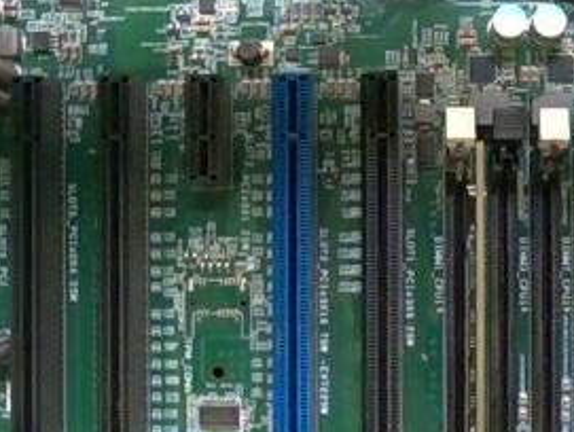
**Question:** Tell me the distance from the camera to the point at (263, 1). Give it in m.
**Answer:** roughly 0.210 m

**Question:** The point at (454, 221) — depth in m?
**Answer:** roughly 0.197 m

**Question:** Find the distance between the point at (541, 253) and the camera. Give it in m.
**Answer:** roughly 0.193 m

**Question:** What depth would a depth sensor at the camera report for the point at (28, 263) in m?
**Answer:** roughly 0.208 m

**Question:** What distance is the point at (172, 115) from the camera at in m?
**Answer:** roughly 0.211 m

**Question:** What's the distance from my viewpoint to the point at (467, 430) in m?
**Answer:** roughly 0.194 m

